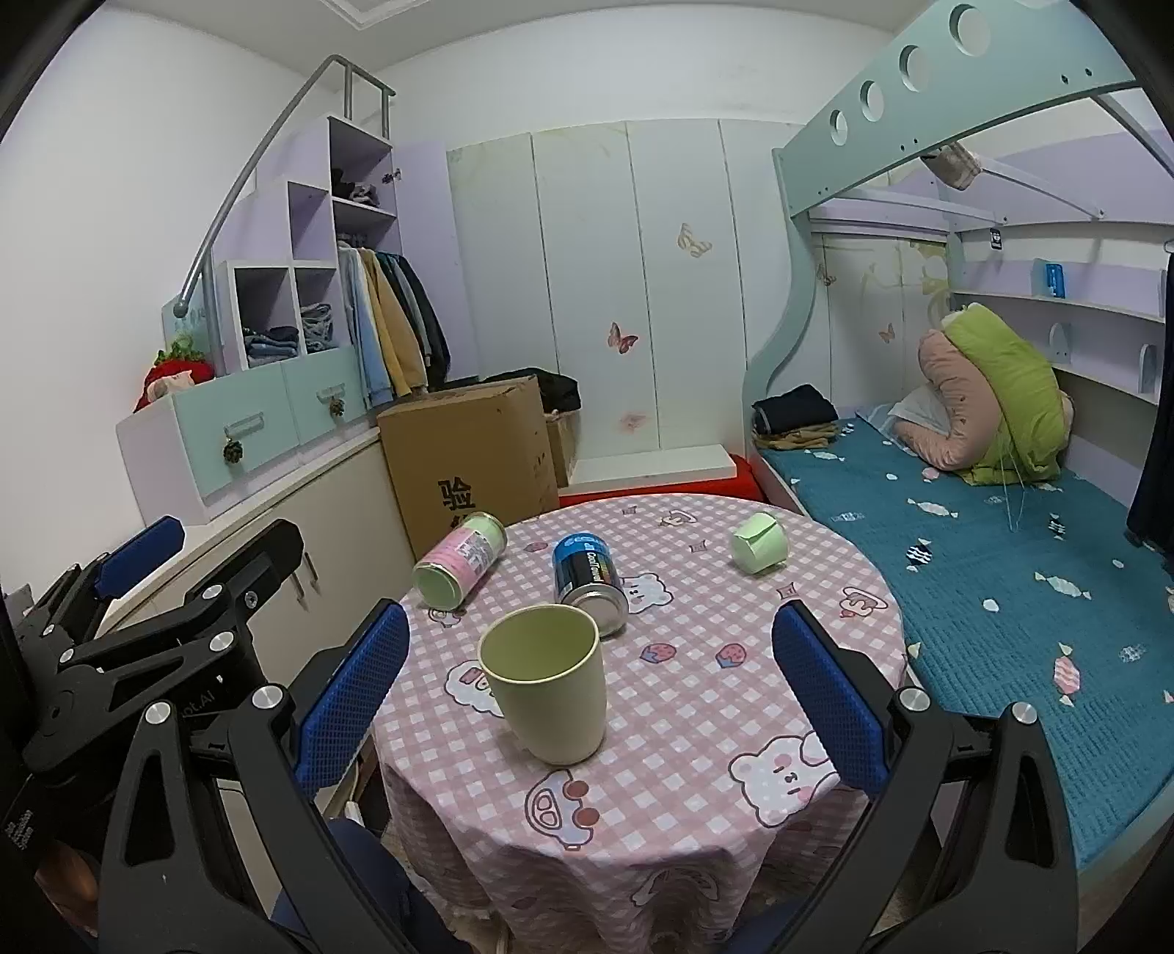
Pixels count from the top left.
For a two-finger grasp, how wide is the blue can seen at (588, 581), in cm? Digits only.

6.2

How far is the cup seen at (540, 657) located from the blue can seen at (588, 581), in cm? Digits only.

10.6

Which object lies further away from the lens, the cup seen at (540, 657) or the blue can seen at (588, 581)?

blue can

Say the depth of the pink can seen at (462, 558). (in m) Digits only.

0.504

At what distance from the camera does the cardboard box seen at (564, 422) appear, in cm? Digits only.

180.2

